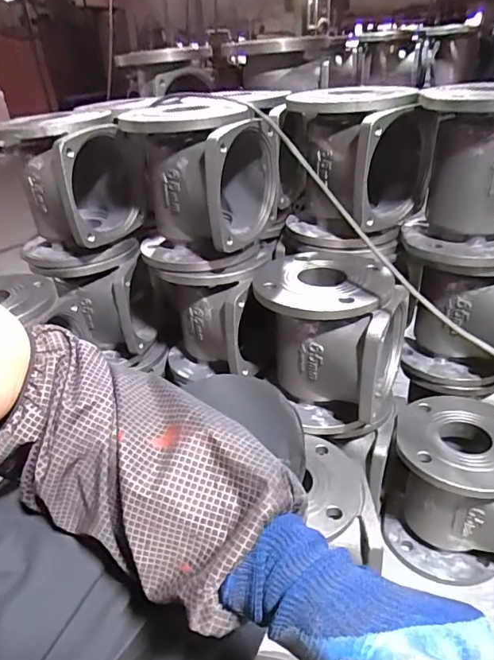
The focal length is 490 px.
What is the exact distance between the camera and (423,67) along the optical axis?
1693 millimetres

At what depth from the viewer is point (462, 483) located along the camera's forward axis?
60.3 cm

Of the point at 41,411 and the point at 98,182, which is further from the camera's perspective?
the point at 98,182

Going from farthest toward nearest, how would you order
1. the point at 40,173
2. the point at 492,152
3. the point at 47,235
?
the point at 47,235
the point at 40,173
the point at 492,152

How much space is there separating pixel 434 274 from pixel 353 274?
133 millimetres

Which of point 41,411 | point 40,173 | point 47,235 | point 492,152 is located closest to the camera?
point 41,411

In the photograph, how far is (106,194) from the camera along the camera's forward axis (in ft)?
2.600

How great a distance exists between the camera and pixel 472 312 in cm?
70.1

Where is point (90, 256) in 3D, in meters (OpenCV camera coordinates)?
(-0.234, -0.109, 0.726)

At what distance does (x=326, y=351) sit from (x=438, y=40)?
1280mm

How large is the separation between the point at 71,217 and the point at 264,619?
593 mm

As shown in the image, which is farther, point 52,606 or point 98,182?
point 98,182

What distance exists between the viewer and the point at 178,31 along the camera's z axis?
2357mm

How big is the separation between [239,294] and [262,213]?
0.121 meters

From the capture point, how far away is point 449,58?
62.48 inches

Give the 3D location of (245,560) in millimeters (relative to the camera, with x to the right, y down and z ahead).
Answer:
(-1, 110, 230)

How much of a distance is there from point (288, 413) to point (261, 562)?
15.8 cm

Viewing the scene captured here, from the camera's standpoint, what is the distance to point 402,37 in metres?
1.387

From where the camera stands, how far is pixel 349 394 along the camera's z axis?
0.646 metres

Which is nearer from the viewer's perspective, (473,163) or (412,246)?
(473,163)

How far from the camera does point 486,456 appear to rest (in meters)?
0.629

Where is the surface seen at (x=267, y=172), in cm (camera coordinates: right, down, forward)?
(2.8, -21.9, 69.7)
